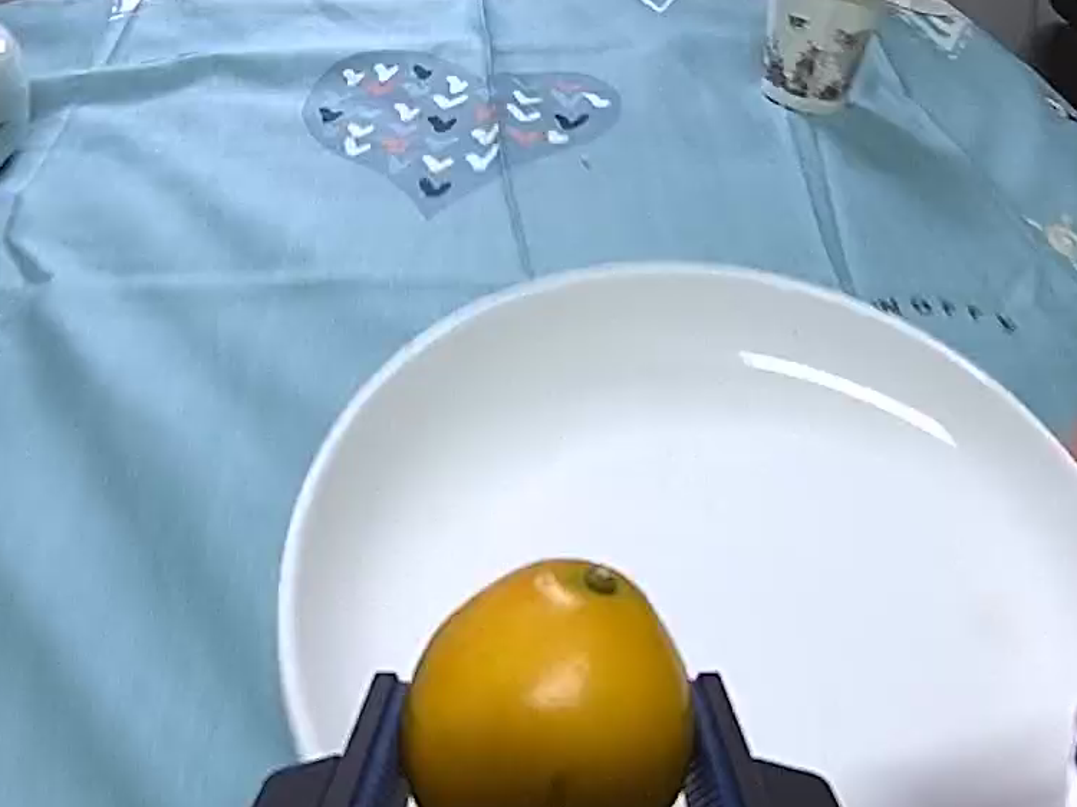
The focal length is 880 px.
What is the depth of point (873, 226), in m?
0.398
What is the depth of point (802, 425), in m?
0.297
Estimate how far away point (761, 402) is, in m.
0.300
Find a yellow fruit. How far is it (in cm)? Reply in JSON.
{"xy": [544, 718], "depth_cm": 9.7}
